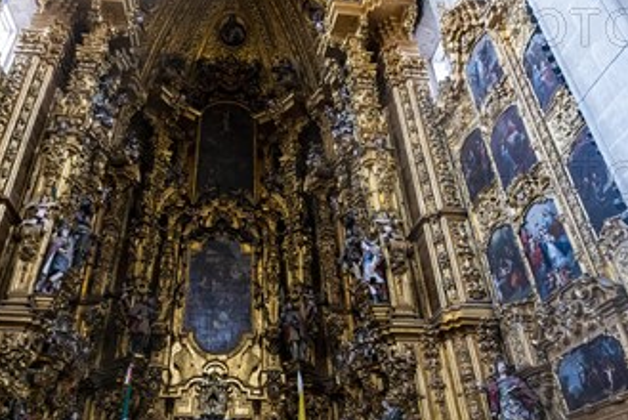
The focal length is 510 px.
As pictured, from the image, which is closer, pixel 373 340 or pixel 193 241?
pixel 373 340

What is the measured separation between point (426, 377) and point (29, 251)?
314 inches

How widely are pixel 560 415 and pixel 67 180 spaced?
32.8ft

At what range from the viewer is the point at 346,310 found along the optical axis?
13.8m

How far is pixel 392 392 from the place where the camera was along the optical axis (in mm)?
9837

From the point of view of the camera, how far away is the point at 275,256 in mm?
16373

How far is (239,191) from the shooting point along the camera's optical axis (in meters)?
17.8

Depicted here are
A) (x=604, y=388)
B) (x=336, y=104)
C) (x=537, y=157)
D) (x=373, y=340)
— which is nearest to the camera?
(x=604, y=388)

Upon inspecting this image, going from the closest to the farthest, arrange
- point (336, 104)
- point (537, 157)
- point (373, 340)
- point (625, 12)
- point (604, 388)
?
point (625, 12) → point (604, 388) → point (537, 157) → point (373, 340) → point (336, 104)

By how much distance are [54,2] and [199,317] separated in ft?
31.4

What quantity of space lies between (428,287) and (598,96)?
6.28 metres

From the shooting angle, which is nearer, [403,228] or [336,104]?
[403,228]

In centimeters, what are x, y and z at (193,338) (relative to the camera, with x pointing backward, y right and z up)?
(-1437, -356, -378)

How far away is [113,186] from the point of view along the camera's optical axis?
594 inches

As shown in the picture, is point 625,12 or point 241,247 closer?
point 625,12

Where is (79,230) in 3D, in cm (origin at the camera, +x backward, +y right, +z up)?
(-1088, -530, -46)

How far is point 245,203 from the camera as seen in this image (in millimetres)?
17425

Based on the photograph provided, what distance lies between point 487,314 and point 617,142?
5.37m

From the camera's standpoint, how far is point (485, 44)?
36.9ft

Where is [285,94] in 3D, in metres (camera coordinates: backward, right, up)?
(-18.31, -1.12, 4.08)

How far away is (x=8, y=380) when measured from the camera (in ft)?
26.5

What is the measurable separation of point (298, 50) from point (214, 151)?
4.69m

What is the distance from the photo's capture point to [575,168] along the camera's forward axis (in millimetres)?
8143
